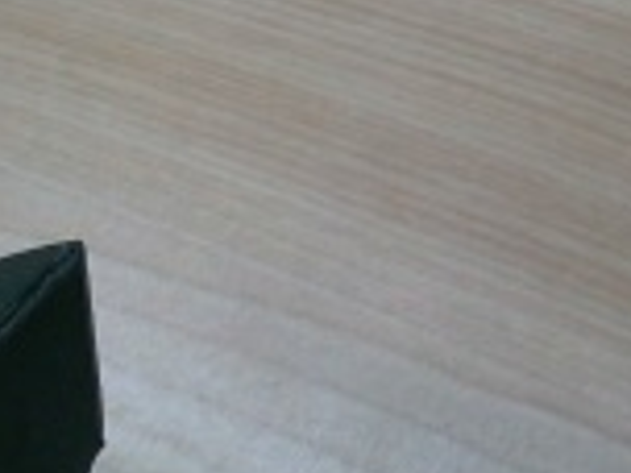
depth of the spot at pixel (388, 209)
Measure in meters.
Roughly 0.149m.

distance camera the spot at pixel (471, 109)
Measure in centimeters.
15.7cm.

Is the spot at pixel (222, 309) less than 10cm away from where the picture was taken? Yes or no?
No.

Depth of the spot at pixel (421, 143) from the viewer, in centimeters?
15.5cm or so.

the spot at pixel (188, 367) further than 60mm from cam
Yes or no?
Yes.

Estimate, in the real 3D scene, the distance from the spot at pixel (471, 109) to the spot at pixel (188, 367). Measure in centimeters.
Roughly 6.5cm.

